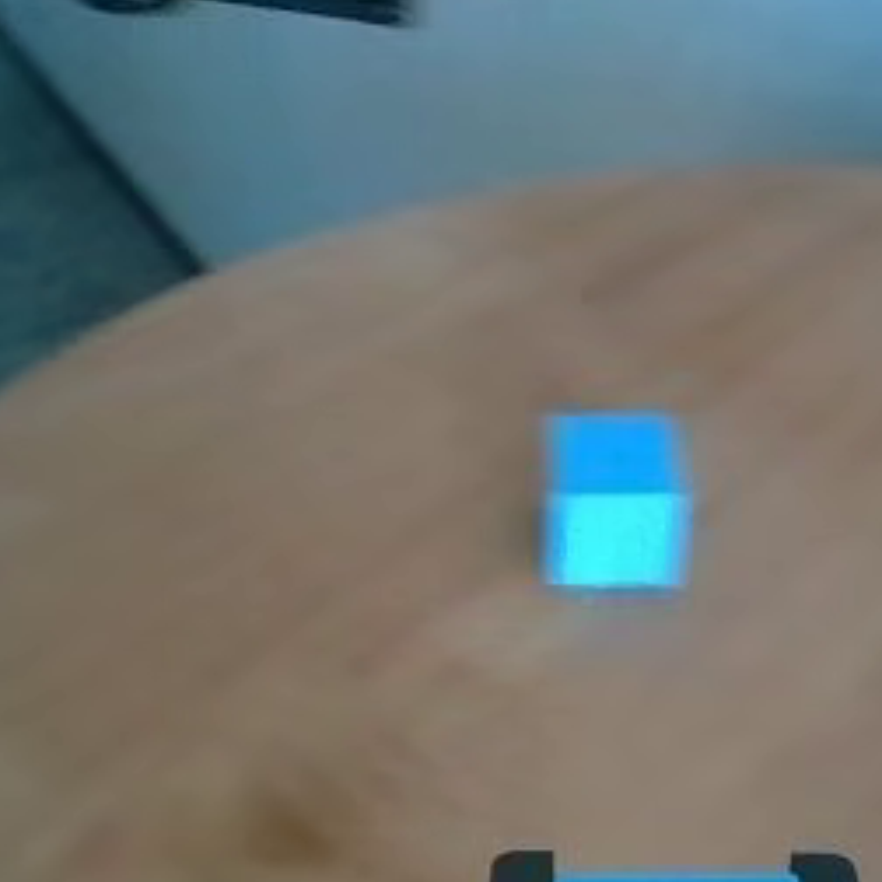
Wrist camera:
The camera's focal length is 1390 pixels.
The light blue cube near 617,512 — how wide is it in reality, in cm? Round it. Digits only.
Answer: 3
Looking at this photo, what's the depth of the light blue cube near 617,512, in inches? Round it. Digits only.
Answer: 13
